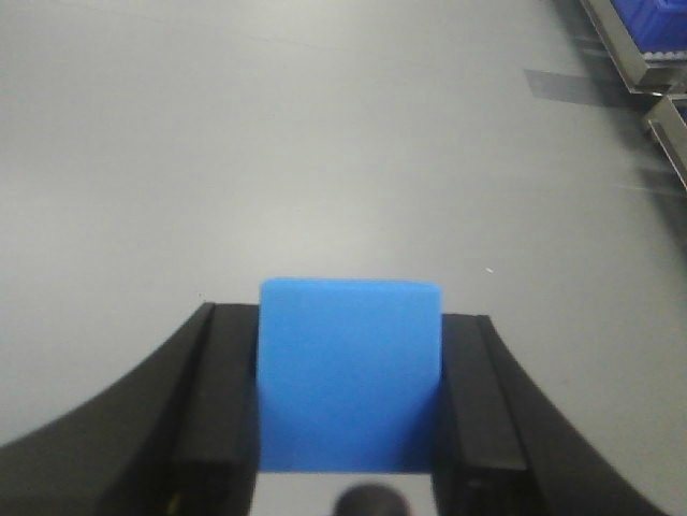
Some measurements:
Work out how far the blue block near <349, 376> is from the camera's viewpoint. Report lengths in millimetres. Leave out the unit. 96
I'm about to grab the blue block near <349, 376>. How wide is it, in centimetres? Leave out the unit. 3.3
